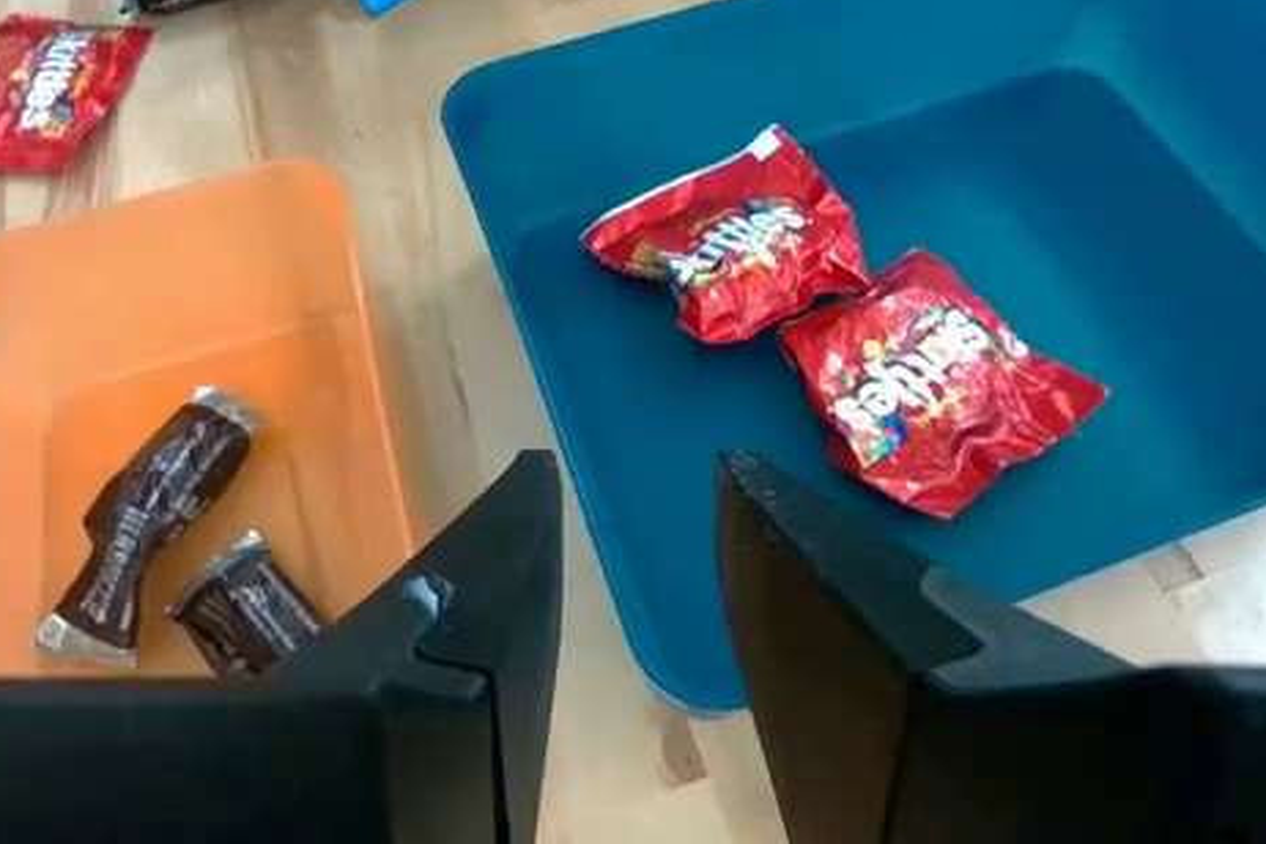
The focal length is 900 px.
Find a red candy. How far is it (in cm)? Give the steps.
Position in the image: (941, 401)
Edge pixels: (872, 290), (1001, 470)
Apparent span = √((1001 − 872)² + (470 − 290)²) = 221 px
True span ≈ 6.3 cm
Depth = focal length × true span ÷ apparent span = 900 × 6.3 ÷ 221 = 25.7 cm
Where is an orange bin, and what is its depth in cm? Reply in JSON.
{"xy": [50, 327], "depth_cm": 26.7}
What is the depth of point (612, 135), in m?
0.292
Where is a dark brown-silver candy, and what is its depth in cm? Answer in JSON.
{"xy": [253, 620], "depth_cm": 23.5}
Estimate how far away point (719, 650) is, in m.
0.235
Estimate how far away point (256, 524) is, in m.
0.262
